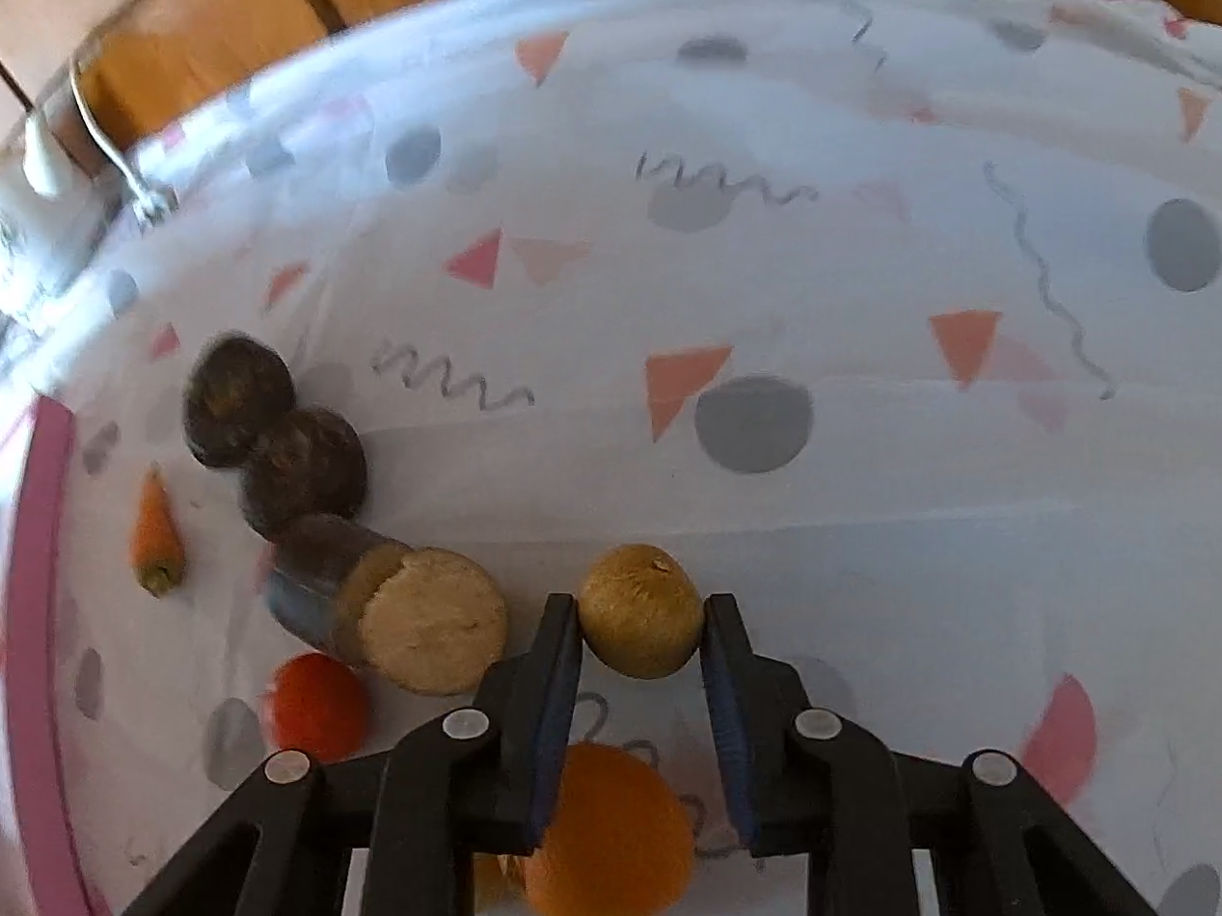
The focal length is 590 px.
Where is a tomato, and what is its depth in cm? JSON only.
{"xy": [317, 703], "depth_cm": 12.3}
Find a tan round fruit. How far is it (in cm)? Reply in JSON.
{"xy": [641, 622], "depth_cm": 10.6}
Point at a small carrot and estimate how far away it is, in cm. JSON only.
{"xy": [155, 533], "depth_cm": 16.3}
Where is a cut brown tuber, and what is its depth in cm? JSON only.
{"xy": [406, 608], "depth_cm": 12.0}
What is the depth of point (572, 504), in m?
0.156
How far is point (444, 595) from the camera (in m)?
0.124
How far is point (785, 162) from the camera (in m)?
0.194
